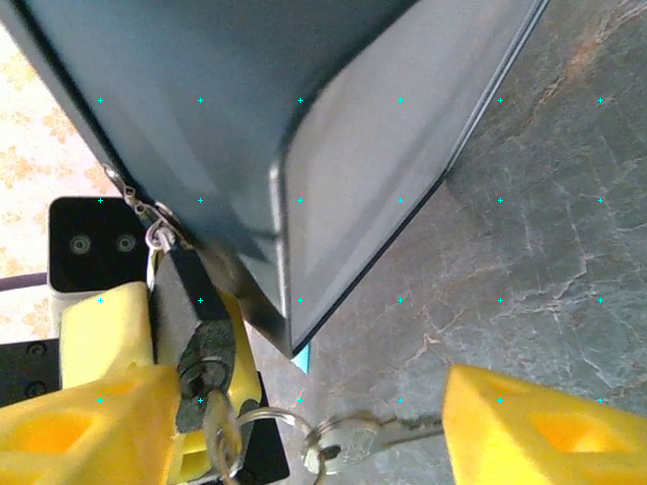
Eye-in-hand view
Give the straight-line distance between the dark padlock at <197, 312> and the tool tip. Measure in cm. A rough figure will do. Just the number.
3

